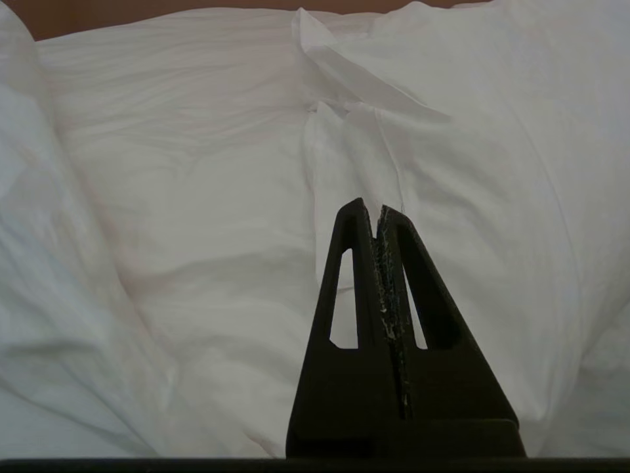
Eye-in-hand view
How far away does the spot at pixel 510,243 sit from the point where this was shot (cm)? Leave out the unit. 28.2
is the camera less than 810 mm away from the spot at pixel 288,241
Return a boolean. true
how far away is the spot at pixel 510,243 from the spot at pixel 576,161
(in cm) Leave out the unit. 9.2
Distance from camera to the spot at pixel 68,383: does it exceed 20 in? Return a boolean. false
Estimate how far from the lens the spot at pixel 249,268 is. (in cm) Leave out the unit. 34.5
